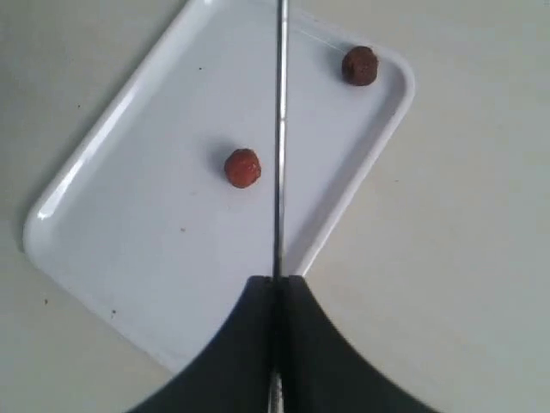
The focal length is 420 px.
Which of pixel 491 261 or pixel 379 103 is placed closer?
pixel 491 261

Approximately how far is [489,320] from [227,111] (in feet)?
0.75

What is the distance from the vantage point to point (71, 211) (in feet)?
1.06

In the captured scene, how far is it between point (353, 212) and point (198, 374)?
23.1 cm

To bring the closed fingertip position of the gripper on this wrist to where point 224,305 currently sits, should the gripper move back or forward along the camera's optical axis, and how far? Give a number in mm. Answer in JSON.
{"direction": "forward", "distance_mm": 166}

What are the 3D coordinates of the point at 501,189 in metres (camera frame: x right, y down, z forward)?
(0.150, 0.000, 0.281)

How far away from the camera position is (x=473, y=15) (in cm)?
32.1

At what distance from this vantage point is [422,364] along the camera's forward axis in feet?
0.85

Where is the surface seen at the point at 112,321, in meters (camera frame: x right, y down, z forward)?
(-0.111, 0.091, 0.294)

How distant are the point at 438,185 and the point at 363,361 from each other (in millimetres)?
235

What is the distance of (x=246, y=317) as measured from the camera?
9.1cm

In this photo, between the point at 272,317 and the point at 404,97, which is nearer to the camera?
the point at 272,317

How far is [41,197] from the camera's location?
1.068 feet

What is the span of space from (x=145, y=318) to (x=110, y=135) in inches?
5.68

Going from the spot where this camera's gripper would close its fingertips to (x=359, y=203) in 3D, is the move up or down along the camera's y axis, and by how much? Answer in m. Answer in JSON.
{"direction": "up", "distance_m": 0.024}

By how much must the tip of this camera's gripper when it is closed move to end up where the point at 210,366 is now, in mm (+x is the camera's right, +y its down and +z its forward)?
(-12, -3, -46)

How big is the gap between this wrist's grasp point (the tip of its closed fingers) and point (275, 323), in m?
0.01

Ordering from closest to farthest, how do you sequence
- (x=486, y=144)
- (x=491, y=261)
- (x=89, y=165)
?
(x=491, y=261) → (x=486, y=144) → (x=89, y=165)

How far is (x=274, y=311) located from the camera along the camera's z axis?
103 mm

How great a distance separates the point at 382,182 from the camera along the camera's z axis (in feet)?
0.96

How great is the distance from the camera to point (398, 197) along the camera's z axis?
0.29m

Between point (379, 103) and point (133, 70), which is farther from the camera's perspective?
point (133, 70)

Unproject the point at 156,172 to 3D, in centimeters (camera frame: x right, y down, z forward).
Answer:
(-8.8, -1.3, 32.0)

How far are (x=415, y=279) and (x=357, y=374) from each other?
0.22 meters

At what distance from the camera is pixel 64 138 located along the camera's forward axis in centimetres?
34.2

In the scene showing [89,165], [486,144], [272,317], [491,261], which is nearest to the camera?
[272,317]

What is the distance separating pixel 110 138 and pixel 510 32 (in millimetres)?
311
